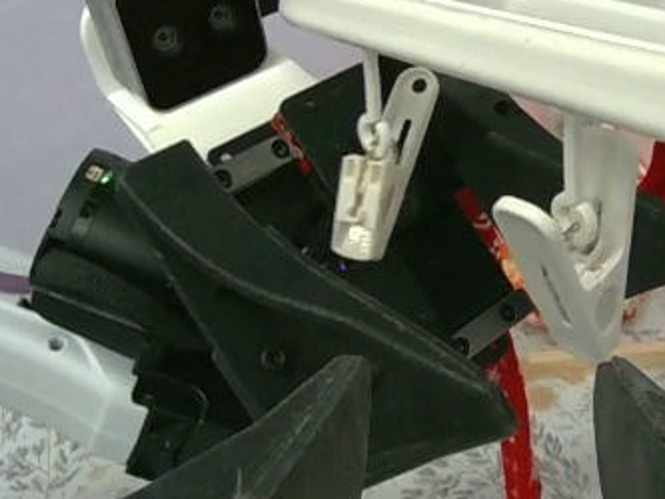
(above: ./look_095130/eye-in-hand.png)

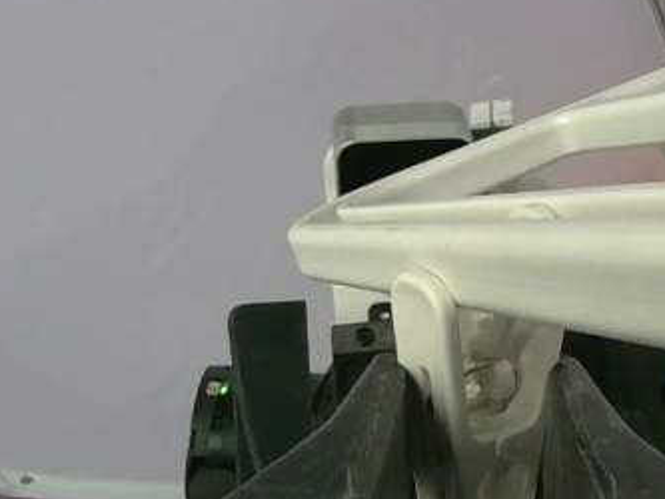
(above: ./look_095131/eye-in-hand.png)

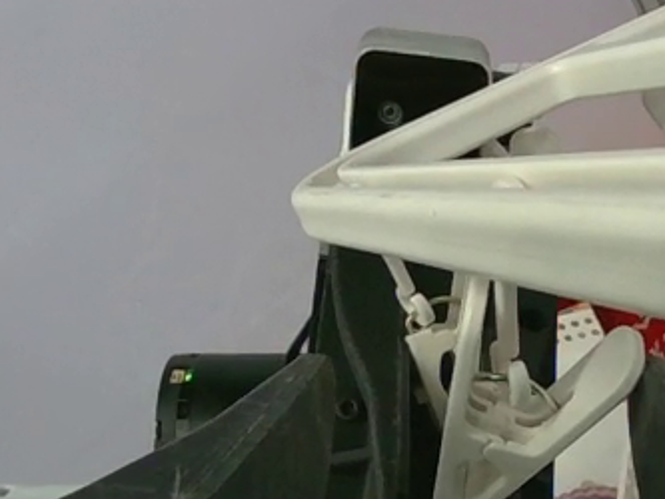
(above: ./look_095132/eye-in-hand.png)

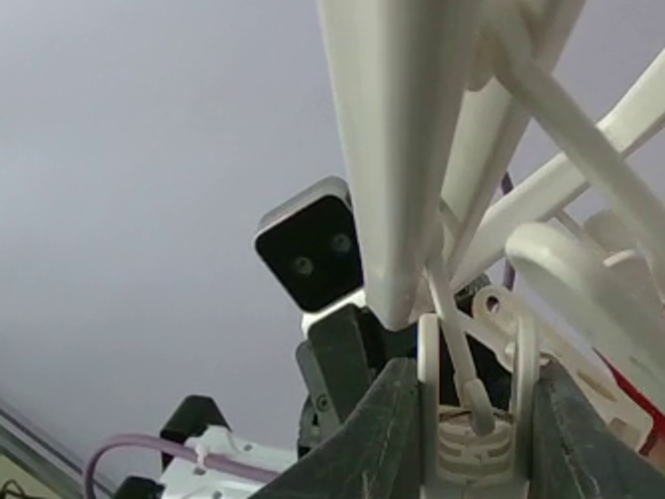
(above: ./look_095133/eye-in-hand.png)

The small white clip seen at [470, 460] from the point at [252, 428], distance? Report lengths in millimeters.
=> 837
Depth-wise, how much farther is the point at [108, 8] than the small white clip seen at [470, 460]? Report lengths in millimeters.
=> 707
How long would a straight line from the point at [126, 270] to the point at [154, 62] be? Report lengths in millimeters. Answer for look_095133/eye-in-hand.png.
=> 211
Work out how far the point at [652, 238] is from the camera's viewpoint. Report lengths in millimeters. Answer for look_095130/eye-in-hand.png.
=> 215
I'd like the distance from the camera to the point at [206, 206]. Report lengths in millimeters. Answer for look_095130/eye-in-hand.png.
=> 229
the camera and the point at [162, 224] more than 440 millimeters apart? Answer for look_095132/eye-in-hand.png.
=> yes
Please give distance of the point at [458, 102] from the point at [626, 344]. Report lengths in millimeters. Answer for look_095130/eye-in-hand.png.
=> 559
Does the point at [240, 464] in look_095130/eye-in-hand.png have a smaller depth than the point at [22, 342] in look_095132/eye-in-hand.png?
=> yes
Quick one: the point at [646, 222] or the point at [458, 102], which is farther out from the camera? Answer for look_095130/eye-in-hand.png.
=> point at [458, 102]
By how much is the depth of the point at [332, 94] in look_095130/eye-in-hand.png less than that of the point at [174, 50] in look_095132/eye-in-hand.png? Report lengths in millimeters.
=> 454
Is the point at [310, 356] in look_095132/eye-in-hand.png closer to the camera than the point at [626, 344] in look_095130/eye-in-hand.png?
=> yes
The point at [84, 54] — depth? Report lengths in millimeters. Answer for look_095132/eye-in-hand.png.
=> 712
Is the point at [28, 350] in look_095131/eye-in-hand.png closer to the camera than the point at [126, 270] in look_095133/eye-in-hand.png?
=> yes
